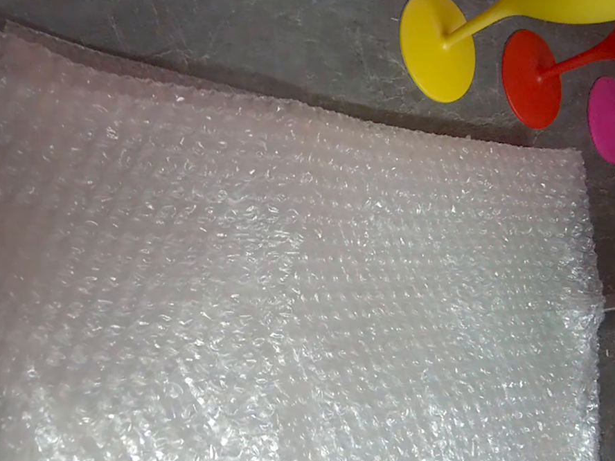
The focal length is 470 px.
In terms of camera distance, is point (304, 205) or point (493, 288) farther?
point (493, 288)

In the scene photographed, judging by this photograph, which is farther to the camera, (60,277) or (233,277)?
(233,277)

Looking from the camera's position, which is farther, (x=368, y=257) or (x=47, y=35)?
(x=368, y=257)

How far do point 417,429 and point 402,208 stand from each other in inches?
4.84

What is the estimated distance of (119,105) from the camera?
198 millimetres

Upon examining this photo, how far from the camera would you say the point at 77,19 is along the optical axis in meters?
0.226

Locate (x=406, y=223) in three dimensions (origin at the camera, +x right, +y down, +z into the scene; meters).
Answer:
(0.056, -0.002, 0.298)

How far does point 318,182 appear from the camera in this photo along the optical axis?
10.23 inches

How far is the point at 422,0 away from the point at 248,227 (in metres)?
0.229

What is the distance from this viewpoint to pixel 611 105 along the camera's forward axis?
0.505 metres

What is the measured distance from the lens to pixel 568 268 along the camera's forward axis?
371 millimetres

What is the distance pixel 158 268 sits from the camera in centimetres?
20.1

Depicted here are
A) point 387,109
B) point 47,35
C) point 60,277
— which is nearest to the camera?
point 60,277

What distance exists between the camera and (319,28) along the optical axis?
31.5cm

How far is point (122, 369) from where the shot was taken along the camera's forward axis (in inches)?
7.34

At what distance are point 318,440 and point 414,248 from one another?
0.124 meters

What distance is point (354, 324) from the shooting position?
264mm

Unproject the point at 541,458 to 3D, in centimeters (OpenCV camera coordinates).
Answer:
(15.7, 14.8, 33.9)

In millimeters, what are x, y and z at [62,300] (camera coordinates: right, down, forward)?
(-100, 27, 175)

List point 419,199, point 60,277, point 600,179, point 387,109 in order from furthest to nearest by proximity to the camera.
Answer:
1. point 600,179
2. point 387,109
3. point 419,199
4. point 60,277

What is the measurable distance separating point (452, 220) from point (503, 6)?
12.5cm

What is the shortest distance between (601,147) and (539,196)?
169mm

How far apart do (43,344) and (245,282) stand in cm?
9.5
